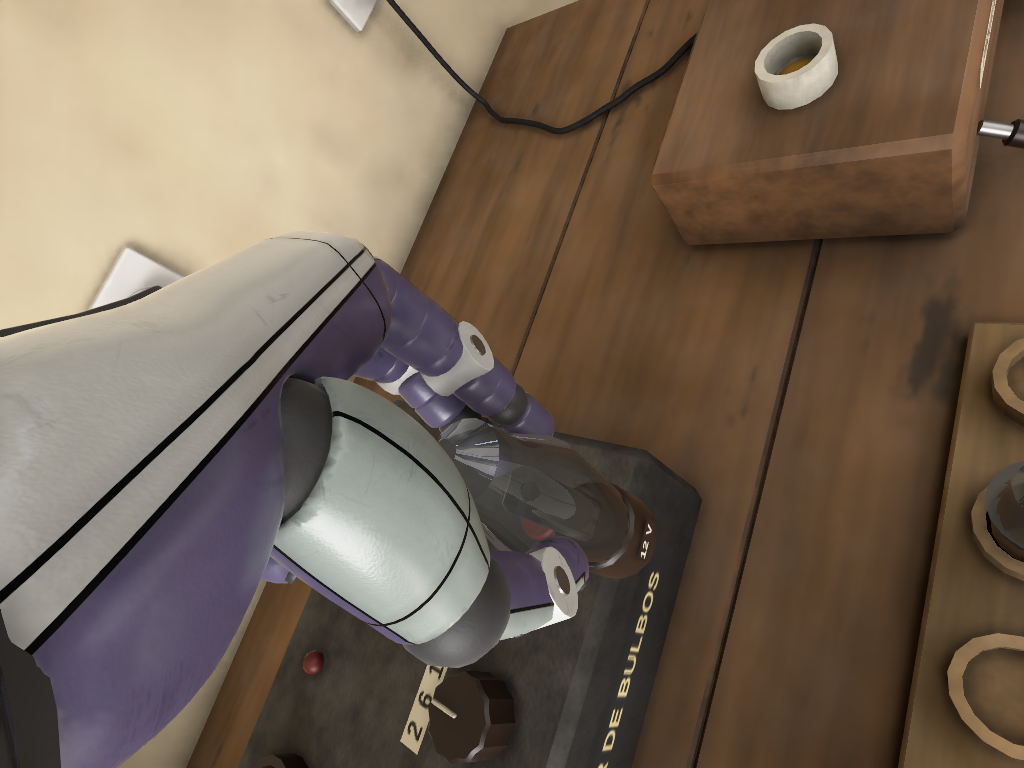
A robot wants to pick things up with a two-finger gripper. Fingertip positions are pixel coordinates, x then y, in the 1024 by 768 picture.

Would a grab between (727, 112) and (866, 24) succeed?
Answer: Yes

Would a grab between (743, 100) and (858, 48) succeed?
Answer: Yes

